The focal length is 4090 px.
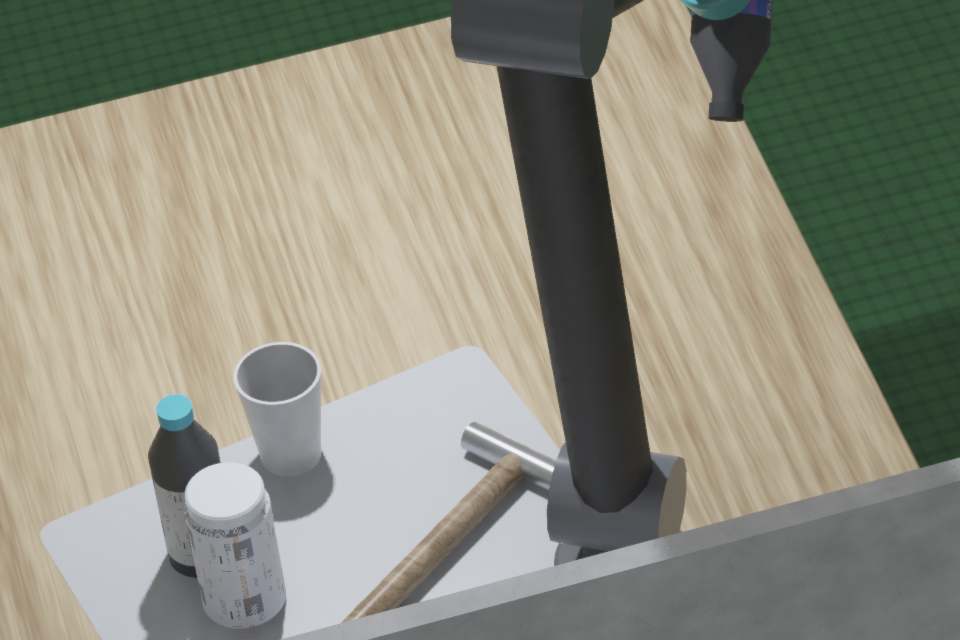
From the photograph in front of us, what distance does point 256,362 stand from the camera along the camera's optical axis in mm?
3544

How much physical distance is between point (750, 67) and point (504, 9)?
2.134 feet

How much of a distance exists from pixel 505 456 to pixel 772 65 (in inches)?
70.38

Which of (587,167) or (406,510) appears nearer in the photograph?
(587,167)

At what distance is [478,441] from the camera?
354.7 cm

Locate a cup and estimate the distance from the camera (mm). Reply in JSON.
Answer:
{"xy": [282, 405], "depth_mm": 3491}

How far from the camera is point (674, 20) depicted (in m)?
3.962

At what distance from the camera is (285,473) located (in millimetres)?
3565

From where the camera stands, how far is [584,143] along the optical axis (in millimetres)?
2983

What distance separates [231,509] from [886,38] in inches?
82.28

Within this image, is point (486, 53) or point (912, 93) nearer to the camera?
point (486, 53)

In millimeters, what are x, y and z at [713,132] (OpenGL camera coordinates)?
(220, 176, -3842)

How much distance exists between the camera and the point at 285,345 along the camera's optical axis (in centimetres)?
354.1

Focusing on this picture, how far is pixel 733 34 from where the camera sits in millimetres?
3463

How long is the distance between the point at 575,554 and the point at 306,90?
703 mm

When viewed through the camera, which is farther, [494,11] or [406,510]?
[406,510]

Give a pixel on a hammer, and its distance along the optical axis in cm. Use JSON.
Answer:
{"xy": [462, 515], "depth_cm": 348.4}

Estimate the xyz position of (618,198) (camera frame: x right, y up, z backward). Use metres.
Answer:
(0.128, 0.113, -3.788)

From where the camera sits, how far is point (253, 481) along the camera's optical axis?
3.375 m
